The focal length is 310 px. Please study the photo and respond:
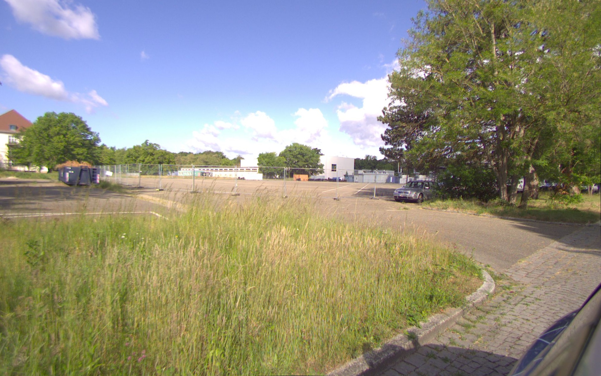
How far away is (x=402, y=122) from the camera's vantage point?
77.2ft

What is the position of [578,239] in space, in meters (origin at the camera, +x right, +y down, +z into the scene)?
(8.06, 1.51, 8.88)

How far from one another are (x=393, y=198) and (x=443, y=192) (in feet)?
18.4

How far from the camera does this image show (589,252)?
22.6ft

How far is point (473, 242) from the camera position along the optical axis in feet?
25.3

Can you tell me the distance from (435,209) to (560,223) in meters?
4.98

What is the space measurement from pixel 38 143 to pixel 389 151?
71345 millimetres

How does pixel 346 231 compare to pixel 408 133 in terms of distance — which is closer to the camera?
pixel 346 231

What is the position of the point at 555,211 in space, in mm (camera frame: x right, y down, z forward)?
(11268, 1159, 13539)

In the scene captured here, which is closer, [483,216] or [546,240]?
[546,240]

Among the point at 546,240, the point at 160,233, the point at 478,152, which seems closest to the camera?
the point at 160,233

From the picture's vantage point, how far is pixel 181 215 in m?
4.49

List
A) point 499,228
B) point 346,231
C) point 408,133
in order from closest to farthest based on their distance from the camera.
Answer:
point 346,231 < point 499,228 < point 408,133

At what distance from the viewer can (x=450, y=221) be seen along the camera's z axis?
429 inches

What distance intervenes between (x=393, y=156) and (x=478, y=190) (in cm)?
733

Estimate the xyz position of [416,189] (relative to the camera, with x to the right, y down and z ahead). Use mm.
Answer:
(7670, 299, 19814)

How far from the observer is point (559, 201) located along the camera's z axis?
18.3 m

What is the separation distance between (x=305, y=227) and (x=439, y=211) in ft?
37.2

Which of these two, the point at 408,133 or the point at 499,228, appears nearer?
the point at 499,228

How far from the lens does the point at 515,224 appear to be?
11.0 meters

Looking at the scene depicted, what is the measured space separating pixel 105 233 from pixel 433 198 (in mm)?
17820

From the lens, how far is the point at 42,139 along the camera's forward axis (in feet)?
201

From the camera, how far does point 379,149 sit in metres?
25.2
